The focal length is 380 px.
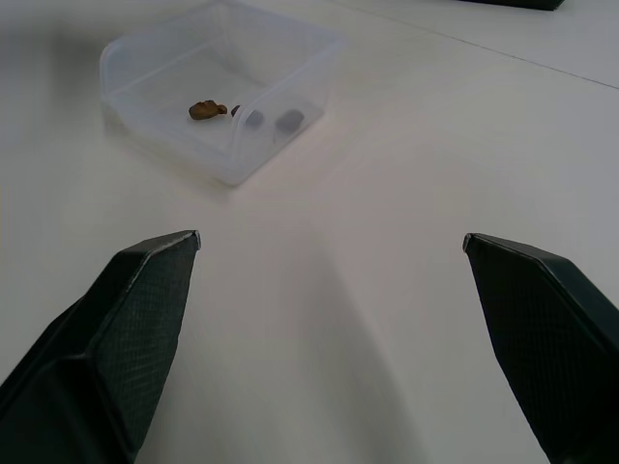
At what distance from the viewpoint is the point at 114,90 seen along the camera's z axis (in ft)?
0.802

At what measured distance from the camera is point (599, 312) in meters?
0.060

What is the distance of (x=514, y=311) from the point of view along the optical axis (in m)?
0.078

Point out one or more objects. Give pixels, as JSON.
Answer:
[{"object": "box", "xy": [145, 58]}]

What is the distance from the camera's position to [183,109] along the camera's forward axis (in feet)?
0.823

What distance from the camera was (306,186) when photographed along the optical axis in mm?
210

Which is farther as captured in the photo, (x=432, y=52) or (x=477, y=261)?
(x=432, y=52)

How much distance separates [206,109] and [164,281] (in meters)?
0.189

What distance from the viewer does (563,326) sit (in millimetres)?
63

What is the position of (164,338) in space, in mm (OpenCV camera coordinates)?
(-28, 22, 76)

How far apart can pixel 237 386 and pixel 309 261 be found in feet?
0.207

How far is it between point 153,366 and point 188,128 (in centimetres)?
19.6

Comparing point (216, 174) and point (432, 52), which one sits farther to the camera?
point (432, 52)

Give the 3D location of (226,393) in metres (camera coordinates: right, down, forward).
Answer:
(-0.026, 0.056, 0.127)

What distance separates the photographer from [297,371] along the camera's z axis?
0.450 ft

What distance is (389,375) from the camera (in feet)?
0.446

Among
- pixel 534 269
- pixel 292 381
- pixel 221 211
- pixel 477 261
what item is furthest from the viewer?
pixel 221 211

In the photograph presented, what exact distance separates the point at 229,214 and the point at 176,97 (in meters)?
0.117
